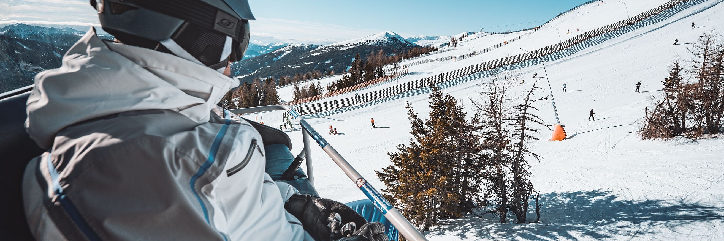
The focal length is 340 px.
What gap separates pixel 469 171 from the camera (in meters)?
13.9

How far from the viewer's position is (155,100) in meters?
1.11

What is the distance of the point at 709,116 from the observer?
17061 millimetres

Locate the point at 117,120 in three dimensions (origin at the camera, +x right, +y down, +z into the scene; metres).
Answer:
(-0.72, 0.00, 0.99)

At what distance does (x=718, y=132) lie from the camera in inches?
665

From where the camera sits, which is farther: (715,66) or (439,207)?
(715,66)

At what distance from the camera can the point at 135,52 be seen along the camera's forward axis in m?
1.14

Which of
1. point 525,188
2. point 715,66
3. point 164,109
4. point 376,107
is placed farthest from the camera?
point 376,107

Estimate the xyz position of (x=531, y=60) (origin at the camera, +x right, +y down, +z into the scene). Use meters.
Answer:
(24.45, -8.64, 47.81)

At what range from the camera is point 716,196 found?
35.5ft

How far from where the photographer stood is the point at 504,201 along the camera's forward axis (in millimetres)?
12776

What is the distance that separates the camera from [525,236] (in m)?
9.79

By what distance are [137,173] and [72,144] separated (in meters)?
0.20

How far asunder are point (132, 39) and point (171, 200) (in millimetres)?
732

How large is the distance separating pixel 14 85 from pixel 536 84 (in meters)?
38.7

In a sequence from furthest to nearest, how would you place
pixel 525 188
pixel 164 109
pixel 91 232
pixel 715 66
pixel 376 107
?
pixel 376 107, pixel 715 66, pixel 525 188, pixel 164 109, pixel 91 232

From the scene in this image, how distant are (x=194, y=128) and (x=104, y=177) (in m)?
0.34

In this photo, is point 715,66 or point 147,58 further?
point 715,66

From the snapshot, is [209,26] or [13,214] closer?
[13,214]

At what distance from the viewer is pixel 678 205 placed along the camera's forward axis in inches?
424

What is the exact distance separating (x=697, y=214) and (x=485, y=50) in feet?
232

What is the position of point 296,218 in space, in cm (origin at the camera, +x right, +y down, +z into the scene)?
(-45, 68, 234)

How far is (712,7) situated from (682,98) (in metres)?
50.6
